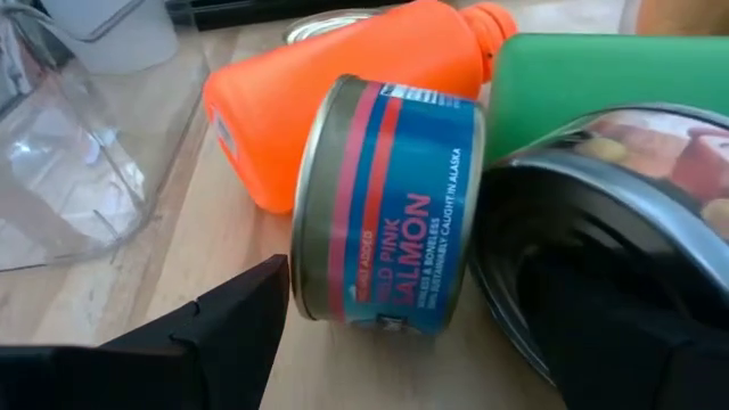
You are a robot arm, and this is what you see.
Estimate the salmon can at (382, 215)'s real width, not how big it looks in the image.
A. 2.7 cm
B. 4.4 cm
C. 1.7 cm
B. 4.4 cm
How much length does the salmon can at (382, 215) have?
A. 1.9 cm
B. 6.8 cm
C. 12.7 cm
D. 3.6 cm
B. 6.8 cm
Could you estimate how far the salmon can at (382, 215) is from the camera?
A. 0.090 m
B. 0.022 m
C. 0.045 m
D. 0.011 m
A. 0.090 m
